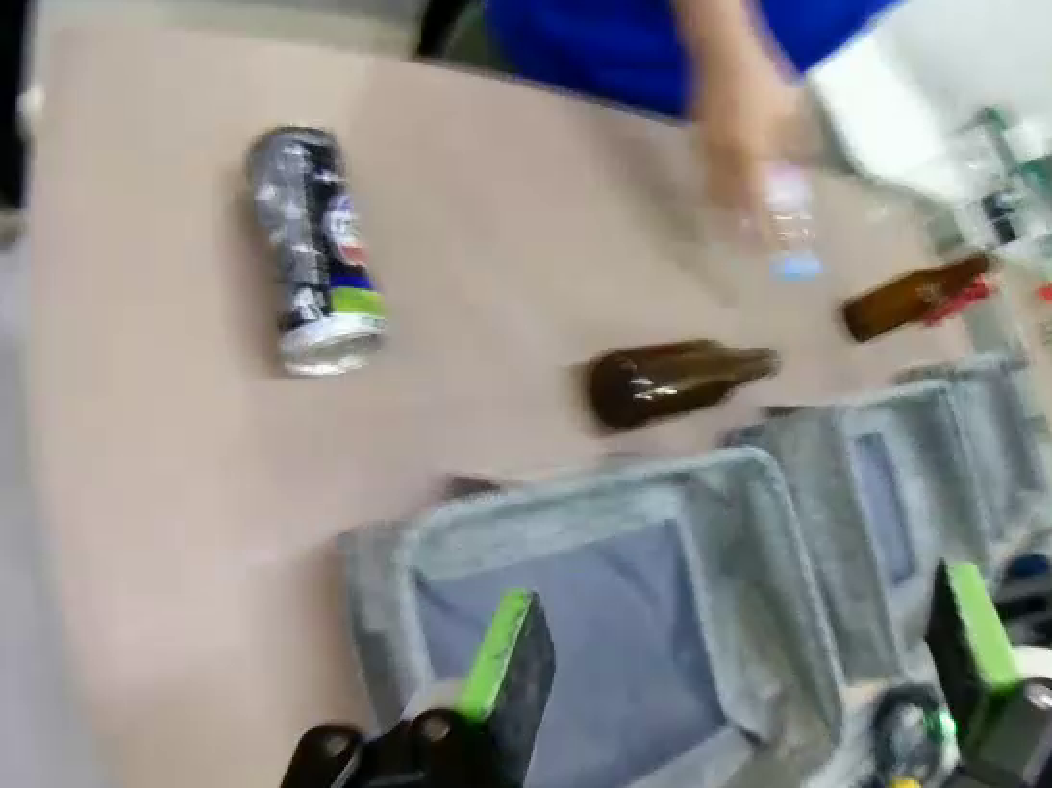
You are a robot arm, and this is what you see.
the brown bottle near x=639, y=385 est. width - 4.9 centimeters
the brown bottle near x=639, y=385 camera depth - 44.9 centimeters
